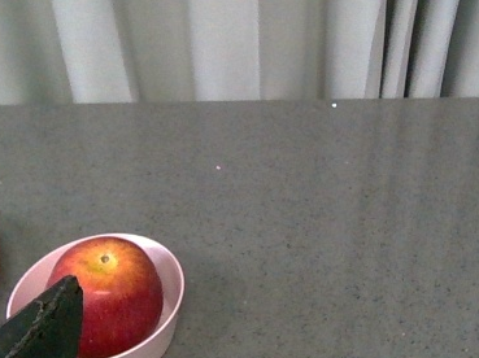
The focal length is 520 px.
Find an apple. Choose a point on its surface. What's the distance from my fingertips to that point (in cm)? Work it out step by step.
Where the fingertips would meet: pixel (294, 291), depth ≈ 10.0 cm
Apple: pixel (116, 273), depth ≈ 33.6 cm
Ahead = object depth − fingertip depth = 33.6 − 10.0 = 23.6 cm
Right of the fingertips ≈ -9.7 cm
Down from the fingertips ≈ 4.1 cm
Straight-line distance = √(ahead² + right² + down²) = √(23.6² + (-9.7)² + 4.1²) = 25.8 cm
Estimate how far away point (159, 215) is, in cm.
49.7
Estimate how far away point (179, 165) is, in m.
0.574
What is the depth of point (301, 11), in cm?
66.5
